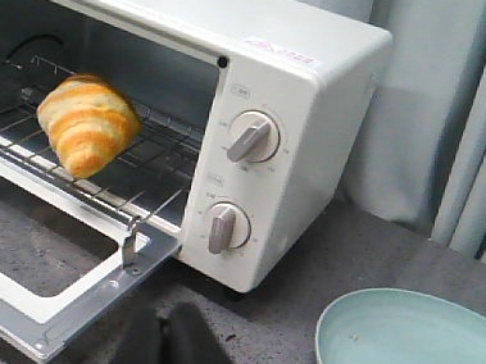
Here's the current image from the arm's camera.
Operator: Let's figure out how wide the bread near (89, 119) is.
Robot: 7.3 cm.
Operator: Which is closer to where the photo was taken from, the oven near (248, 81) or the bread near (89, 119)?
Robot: The oven.
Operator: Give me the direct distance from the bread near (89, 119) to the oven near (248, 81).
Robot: 14.0 cm.
